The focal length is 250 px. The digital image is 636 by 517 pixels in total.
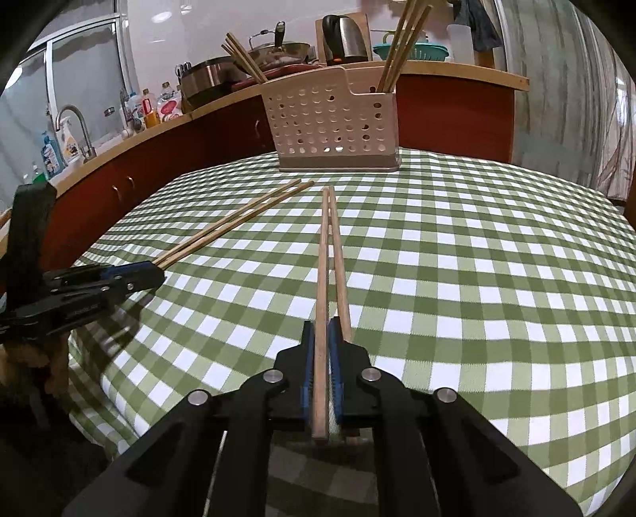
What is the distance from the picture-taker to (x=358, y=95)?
0.235 m

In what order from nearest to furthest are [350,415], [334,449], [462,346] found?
1. [350,415]
2. [334,449]
3. [462,346]

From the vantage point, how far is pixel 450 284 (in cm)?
14.0

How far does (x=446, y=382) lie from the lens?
0.095 meters

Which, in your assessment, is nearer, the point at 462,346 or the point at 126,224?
the point at 462,346

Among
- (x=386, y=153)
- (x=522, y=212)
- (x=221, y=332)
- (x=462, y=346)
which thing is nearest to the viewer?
(x=462, y=346)

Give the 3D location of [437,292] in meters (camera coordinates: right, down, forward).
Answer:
(0.072, 0.015, 0.137)

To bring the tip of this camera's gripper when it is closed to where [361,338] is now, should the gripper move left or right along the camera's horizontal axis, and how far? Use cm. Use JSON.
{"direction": "right", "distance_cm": 2.1}

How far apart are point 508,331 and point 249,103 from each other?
0.862 meters

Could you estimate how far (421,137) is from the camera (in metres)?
0.542

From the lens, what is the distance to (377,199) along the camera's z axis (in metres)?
0.236

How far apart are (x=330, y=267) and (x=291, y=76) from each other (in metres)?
0.259

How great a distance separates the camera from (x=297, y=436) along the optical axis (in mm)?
89

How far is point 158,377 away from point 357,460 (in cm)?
12.6

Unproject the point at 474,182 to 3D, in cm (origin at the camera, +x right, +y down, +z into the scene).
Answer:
(19.3, -10.7, 24.6)

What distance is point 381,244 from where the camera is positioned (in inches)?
7.14

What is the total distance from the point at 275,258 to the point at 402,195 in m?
0.148

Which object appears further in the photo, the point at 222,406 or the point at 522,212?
the point at 522,212

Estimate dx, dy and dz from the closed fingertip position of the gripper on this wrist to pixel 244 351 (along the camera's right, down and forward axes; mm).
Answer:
(-44, 11, 0)

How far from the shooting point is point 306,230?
0.213 meters

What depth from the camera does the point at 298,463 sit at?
7.9cm

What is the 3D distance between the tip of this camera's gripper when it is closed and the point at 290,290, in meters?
0.042

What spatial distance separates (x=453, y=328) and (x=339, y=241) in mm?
104

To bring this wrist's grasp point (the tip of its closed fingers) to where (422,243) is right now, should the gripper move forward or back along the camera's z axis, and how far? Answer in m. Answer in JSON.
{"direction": "forward", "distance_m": 0.045}

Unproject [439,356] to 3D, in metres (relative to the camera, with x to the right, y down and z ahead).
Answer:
(0.060, 0.044, 0.106)
